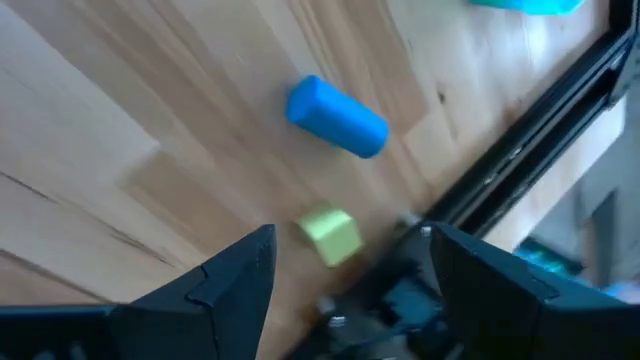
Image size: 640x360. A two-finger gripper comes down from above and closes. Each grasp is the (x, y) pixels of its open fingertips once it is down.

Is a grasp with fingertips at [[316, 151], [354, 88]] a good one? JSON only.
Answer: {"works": true}

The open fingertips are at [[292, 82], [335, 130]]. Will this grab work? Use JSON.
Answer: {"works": false, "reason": "finger_hits_object"}

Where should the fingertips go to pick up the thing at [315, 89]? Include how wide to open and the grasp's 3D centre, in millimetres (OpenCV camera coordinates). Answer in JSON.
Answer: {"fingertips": [[313, 153], [350, 81]], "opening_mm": 53, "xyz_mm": [4, -42, 216]}

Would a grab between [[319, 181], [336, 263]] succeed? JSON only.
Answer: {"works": true}

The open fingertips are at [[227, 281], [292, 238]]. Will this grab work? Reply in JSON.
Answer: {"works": false, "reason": "misses"}

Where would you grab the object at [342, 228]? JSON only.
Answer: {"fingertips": [[295, 247], [351, 208]]}

